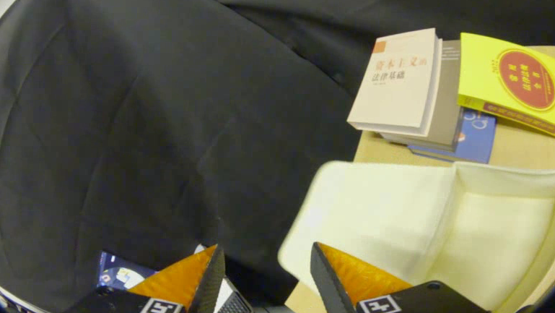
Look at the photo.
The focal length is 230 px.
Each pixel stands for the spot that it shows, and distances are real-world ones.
For the log: distance between the point at 115,115 and the point at 429,29? 897 mm
i need the depth for the point at 267,63 Depth: 702 mm.
Of the two, the point at 429,29 and the point at 122,37, which is closest to the camera? The point at 429,29 is in front.
Tell me the distance from the viewpoint to the point at 140,262. 727 mm, roughly.
The point at 115,115 is how far from the camera? Maybe 593 mm.
Looking at this photo, what's the depth of the point at 373,150? Roughly 511 mm from the viewpoint.
How far is the point at 83,215 from me, looking through this camera? Close to 599 mm.
